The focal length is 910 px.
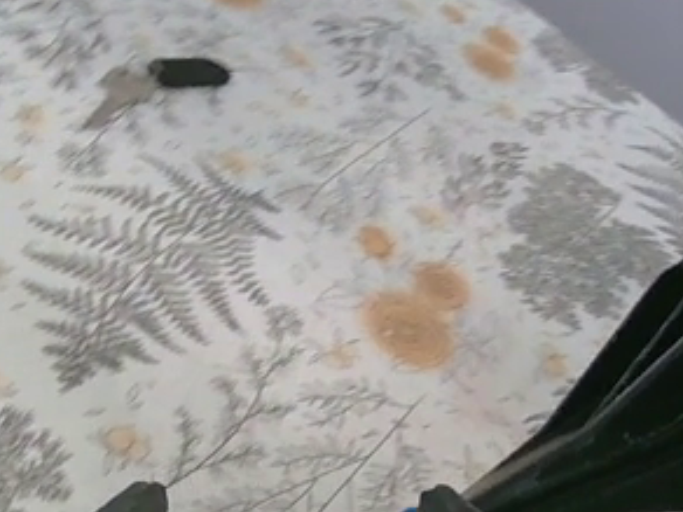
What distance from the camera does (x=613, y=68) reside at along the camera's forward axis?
75.8 centimetres

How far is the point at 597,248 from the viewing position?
531mm

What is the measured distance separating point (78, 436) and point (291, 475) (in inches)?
3.15

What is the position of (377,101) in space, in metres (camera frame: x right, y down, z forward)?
(0.021, -0.087, 0.547)

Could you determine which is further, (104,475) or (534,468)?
(104,475)

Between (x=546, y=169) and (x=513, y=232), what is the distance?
78 millimetres

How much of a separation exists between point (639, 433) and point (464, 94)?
456 mm

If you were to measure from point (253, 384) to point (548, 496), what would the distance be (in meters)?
0.206

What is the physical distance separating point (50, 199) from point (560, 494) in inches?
11.24

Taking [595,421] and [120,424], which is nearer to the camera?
[595,421]

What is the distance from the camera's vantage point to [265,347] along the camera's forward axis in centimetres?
37.8

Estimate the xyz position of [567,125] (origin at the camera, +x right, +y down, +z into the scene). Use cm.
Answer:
(14.8, -8.4, 62.0)

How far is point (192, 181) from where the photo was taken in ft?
1.424

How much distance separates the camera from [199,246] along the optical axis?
405 millimetres

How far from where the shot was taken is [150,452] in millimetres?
320

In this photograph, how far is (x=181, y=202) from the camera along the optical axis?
1.383ft

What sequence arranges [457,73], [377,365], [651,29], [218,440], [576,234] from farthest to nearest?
[651,29] > [457,73] > [576,234] > [377,365] > [218,440]

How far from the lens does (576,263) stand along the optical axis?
511 mm

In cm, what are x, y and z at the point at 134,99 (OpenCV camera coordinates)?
(-10.2, -7.6, 46.0)

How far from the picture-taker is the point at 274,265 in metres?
0.415

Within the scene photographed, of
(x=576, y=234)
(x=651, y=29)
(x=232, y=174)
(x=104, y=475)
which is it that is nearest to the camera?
(x=104, y=475)

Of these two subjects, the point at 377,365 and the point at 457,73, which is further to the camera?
the point at 457,73

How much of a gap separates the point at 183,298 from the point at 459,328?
134 millimetres
